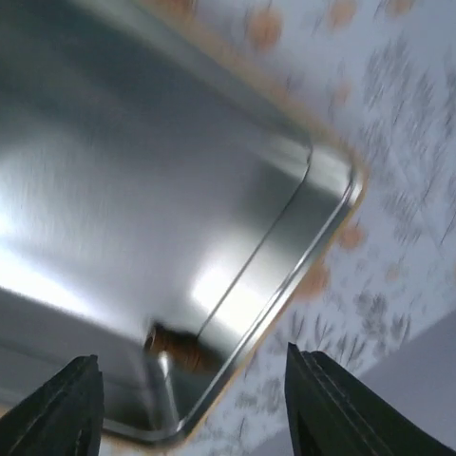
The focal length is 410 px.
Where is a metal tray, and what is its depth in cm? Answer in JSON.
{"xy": [86, 199], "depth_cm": 21.1}
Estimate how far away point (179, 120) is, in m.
0.208
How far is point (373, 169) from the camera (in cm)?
24.8
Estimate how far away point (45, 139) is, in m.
0.196
